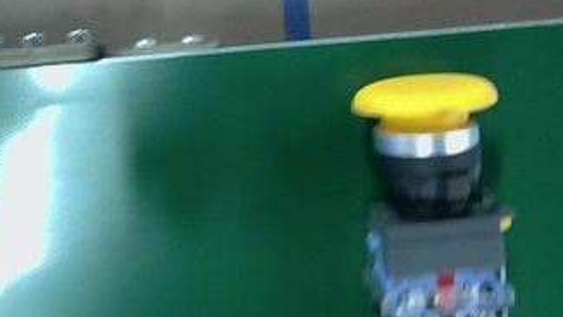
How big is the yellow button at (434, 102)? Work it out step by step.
Physical size: about 4.4 cm
Edges: (351, 107), (496, 100)
Size in pixels = sqrt((496 - 351)^2 + (107 - 100)^2) = 145 px
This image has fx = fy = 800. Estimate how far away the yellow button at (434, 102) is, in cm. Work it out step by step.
Depth = focal length * physical size / size in pixels = 800 * 4.4 / 145 = 24.3 cm
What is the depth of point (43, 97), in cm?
25.5
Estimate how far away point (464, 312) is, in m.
0.246
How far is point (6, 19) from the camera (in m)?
0.321
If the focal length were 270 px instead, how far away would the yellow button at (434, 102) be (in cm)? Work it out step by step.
Depth = focal length * physical size / size in pixels = 270 * 4.4 / 145 = 8.2 cm
